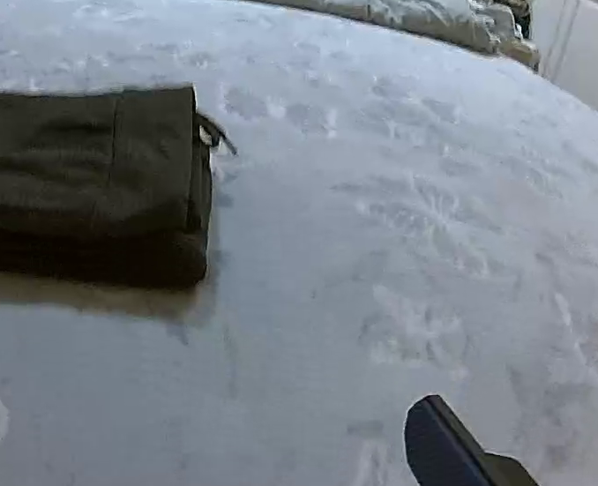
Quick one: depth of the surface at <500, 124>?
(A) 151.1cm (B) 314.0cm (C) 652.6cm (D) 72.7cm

(D) 72.7cm

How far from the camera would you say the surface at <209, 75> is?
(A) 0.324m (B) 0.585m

(B) 0.585m

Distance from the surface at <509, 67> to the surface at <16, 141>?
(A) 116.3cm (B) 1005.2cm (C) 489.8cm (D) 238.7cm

(A) 116.3cm

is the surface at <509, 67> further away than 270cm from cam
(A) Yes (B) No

(B) No

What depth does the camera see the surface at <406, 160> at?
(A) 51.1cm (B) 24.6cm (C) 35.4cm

(A) 51.1cm

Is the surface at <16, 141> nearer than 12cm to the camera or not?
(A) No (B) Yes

(A) No

